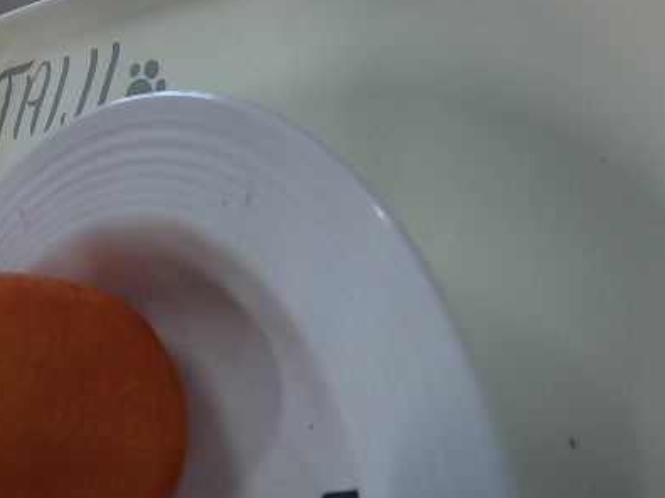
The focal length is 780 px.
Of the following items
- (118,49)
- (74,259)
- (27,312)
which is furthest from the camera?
(118,49)

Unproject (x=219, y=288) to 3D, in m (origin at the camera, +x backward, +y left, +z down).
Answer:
(-0.171, 0.025, 0.009)

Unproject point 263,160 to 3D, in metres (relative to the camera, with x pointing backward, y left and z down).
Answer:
(-0.147, 0.013, -0.017)

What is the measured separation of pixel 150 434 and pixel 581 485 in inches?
3.75

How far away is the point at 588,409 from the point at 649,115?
2.54 inches

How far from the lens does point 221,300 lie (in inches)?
6.87

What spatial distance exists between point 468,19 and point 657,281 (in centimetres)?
8.1

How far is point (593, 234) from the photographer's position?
173 millimetres

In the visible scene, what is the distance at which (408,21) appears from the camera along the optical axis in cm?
21.0

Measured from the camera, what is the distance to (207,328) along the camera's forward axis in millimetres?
181

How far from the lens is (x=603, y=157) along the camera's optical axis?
0.571 ft

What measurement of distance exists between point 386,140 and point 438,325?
9.6 cm

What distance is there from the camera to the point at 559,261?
0.577ft

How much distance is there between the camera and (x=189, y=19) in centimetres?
26.1

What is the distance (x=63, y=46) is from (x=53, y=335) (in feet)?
0.557

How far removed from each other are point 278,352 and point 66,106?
17.2 centimetres

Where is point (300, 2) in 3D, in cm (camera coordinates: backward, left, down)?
(-23.3, 1.0, -7.3)

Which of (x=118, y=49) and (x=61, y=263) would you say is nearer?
(x=61, y=263)

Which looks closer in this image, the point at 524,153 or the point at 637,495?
the point at 637,495

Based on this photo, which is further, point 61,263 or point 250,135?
point 61,263

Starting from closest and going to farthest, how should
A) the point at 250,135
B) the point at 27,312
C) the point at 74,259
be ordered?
the point at 250,135 → the point at 27,312 → the point at 74,259

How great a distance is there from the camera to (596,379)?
16.8cm

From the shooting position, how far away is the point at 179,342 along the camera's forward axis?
0.618 ft
